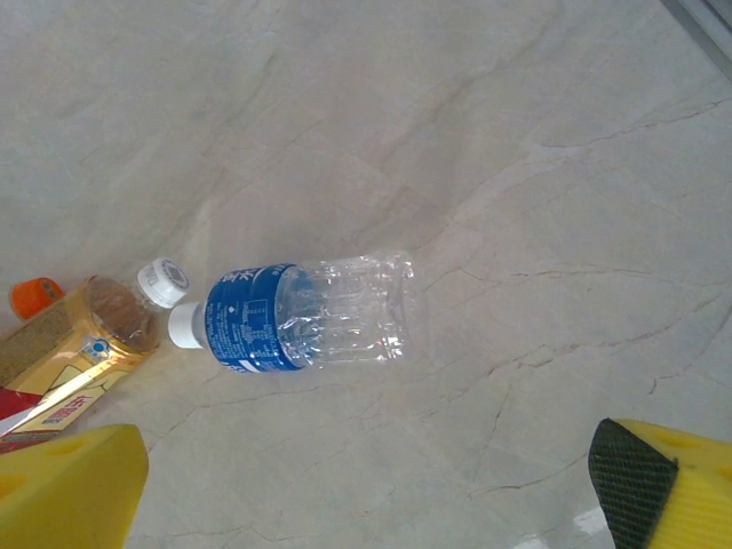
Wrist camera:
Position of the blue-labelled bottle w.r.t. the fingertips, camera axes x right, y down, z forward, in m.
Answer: [-0.029, -0.012, 0.178]
